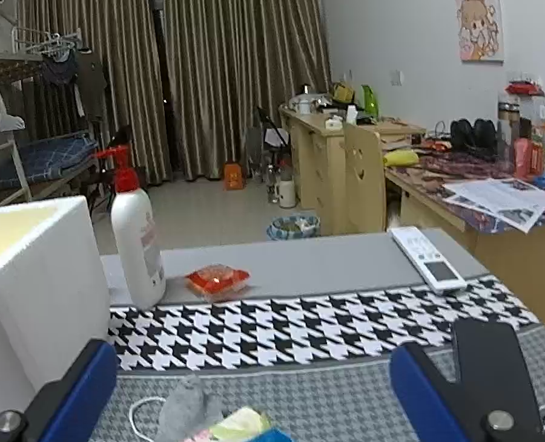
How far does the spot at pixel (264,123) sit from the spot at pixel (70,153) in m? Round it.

1.8

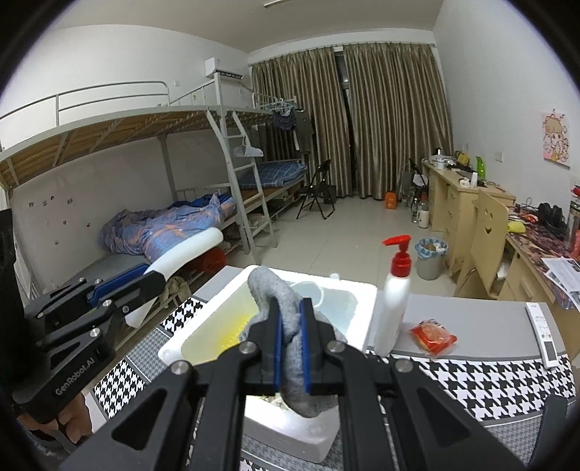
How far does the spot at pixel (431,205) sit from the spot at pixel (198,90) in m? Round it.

3.4

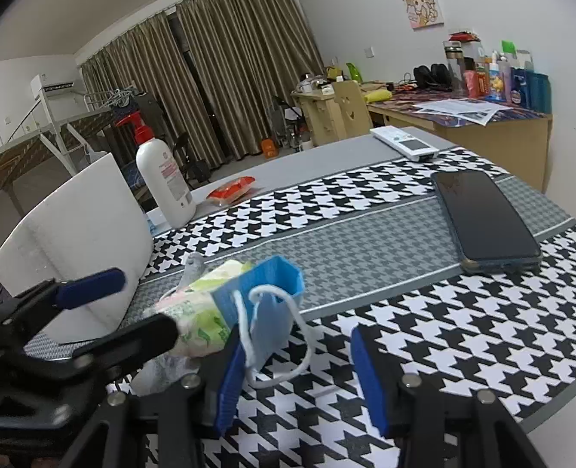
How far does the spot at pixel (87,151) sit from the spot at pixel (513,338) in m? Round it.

2.5

